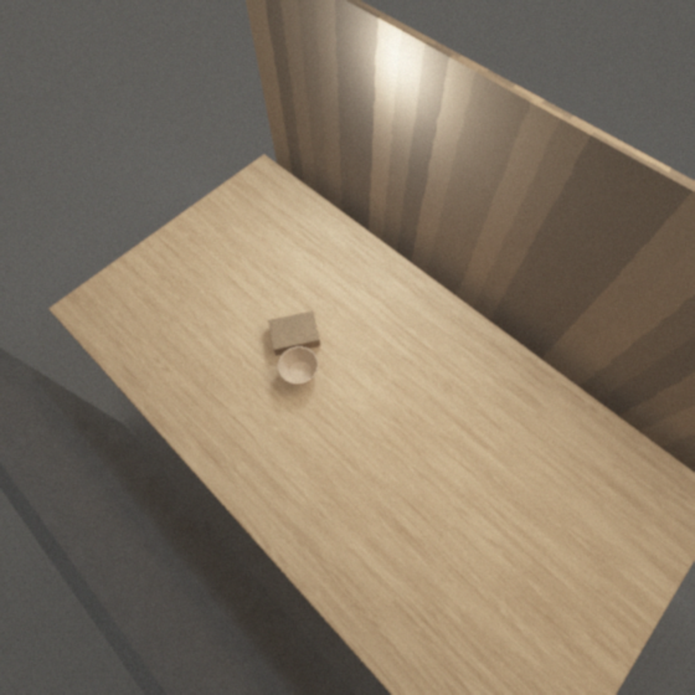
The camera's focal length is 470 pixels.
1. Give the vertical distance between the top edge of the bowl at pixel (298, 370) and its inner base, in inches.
1.9
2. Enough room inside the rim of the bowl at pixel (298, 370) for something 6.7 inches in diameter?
no
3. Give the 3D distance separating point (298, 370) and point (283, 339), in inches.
3.5
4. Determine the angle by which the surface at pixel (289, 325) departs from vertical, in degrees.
90
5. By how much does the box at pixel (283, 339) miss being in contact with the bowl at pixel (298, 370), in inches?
0.5
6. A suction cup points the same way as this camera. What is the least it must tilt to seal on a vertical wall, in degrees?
65
